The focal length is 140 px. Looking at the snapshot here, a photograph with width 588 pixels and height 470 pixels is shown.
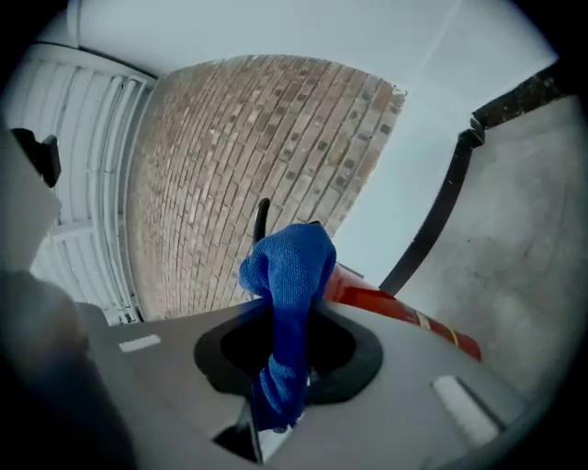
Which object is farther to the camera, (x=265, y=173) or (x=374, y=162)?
(x=265, y=173)

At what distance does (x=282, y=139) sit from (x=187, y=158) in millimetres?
591

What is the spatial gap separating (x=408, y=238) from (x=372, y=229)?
0.135 m

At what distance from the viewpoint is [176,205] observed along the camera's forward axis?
2.401 ft

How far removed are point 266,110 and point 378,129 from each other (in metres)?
0.463

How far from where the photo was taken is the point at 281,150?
0.513m

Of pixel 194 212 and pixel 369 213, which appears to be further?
pixel 194 212

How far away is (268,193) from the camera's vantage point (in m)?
0.562

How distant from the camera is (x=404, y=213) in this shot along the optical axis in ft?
1.324

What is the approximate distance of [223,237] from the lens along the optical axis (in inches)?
26.24

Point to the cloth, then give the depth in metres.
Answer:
(289, 267), 0.092 metres

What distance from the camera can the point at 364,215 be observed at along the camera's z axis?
0.466 m

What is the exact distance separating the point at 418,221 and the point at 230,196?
77.6 cm

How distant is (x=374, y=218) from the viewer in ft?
1.478

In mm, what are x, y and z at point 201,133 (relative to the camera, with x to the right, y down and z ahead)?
(-501, -535, 594)

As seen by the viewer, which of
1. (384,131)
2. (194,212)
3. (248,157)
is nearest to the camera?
(384,131)

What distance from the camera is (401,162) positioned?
1.278ft

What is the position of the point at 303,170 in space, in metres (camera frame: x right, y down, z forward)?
(0.042, -0.231, 0.508)
